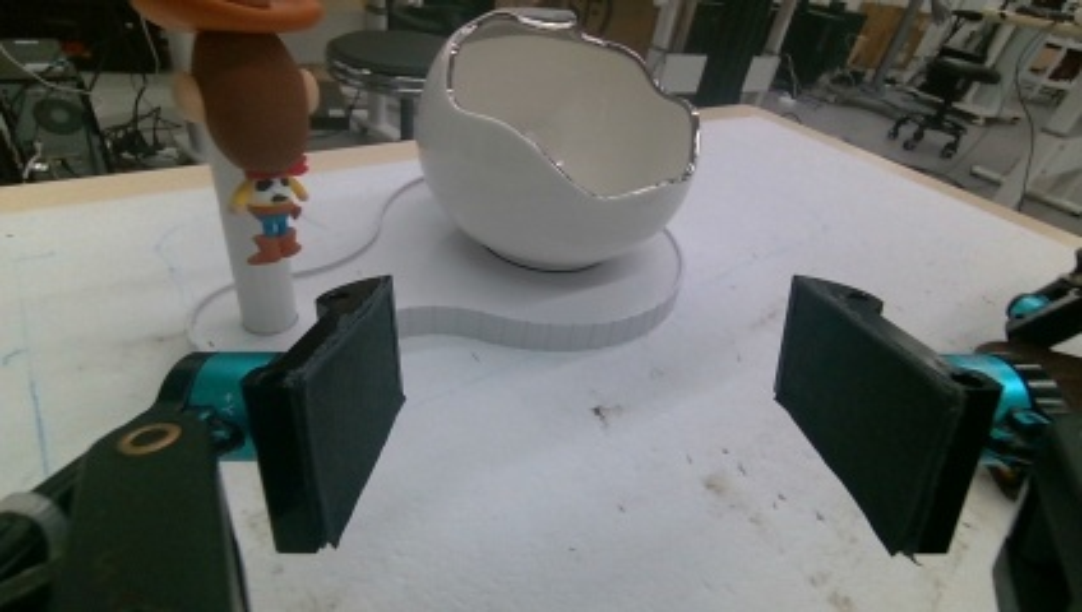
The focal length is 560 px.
> width of the eggshell bowl? Reply in plain English.
12.4 centimeters, roughly.
> How far is the eggshell bowl from where the picture was taken? Reply in plain English.
22.3 centimeters.
